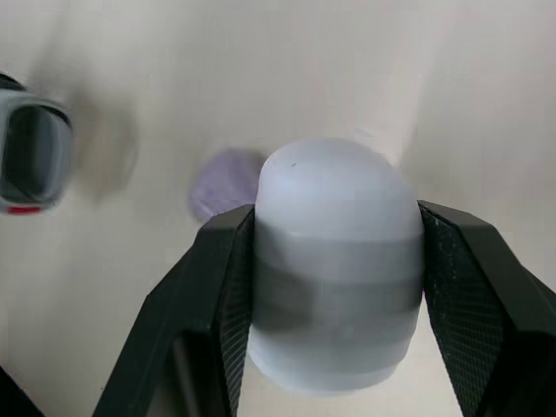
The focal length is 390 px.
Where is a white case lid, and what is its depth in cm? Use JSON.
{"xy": [335, 264], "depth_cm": 7.7}
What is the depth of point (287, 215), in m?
0.080
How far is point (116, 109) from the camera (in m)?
0.270
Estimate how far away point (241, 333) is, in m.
0.071
